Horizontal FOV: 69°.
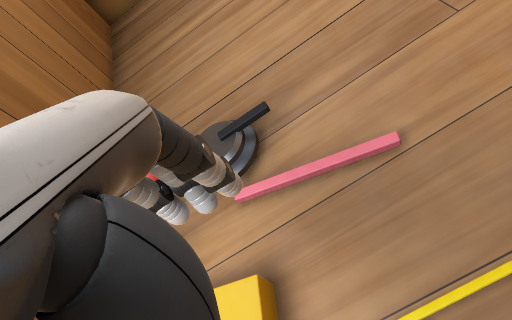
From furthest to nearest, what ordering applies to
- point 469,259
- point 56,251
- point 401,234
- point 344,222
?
1. point 344,222
2. point 401,234
3. point 469,259
4. point 56,251

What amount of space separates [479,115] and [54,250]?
1.275 ft

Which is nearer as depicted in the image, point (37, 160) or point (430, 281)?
point (37, 160)

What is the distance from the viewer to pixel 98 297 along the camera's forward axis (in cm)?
9.3

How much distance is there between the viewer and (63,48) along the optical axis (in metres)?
0.706

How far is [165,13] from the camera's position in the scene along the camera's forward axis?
887 millimetres

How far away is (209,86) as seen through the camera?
626 mm

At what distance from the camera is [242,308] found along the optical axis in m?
0.340

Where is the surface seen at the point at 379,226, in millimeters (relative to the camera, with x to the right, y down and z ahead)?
(118, 63, 354)

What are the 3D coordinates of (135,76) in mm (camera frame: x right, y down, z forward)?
(-256, -177, 787)

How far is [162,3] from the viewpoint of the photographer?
3.053ft

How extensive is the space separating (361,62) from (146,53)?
0.521 m

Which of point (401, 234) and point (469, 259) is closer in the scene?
point (469, 259)

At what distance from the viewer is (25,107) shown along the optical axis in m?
0.509

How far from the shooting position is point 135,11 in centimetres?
99.6

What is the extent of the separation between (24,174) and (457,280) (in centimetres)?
31.7

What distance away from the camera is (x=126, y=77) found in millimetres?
806

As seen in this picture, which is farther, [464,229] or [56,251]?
[464,229]

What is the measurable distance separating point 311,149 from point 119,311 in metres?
0.367

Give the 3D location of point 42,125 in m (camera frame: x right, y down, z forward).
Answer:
(-0.061, -0.010, 0.106)

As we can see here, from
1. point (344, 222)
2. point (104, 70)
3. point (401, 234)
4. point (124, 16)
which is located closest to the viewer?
point (401, 234)

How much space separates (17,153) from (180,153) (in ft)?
0.359

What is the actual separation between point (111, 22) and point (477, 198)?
1018 mm
